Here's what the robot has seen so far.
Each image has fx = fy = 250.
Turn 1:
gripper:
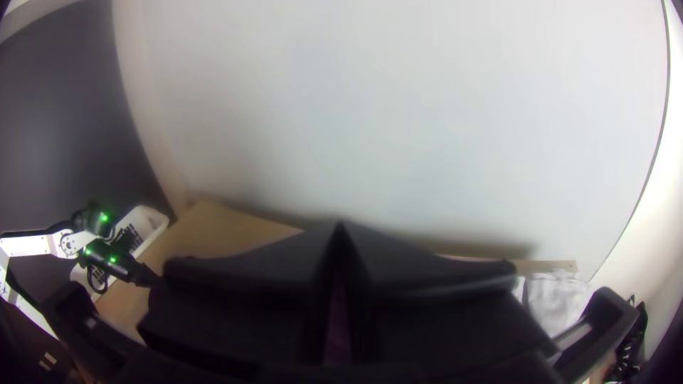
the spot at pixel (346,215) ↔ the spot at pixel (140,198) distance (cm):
154.6
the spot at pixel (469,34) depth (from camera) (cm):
36.6
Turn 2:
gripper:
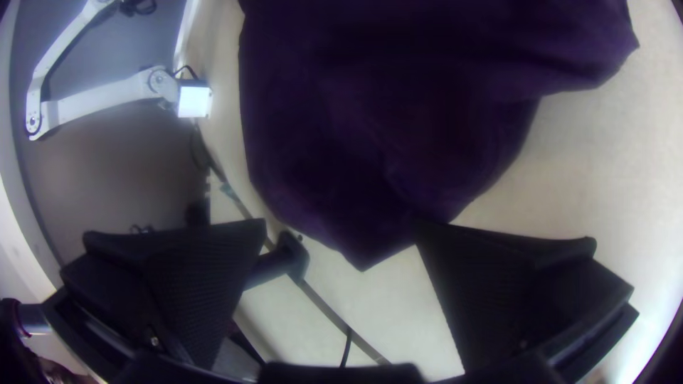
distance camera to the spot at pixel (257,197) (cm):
27.8
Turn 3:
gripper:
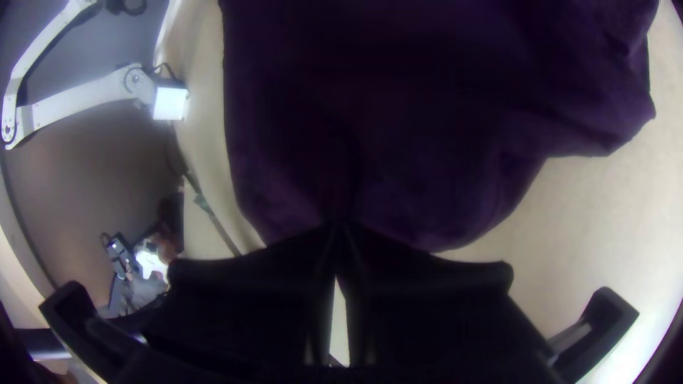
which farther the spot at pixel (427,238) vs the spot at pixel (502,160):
spot at pixel (427,238)
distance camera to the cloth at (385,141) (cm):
13.1
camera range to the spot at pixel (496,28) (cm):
9.0
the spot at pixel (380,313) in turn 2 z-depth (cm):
17.1
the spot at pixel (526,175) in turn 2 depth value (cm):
10.0
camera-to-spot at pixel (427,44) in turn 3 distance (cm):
11.3
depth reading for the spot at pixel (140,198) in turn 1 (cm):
127.8
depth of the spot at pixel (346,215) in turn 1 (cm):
71.7
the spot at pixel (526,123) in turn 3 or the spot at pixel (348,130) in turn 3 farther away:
spot at pixel (348,130) in turn 3
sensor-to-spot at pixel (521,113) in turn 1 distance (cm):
39.0
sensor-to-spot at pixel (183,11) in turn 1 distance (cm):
58.6
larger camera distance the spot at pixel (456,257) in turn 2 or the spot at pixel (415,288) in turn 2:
spot at pixel (415,288) in turn 2
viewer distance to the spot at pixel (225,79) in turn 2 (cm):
32.7
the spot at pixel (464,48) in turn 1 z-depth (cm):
38.4
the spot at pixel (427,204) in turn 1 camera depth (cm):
58.7
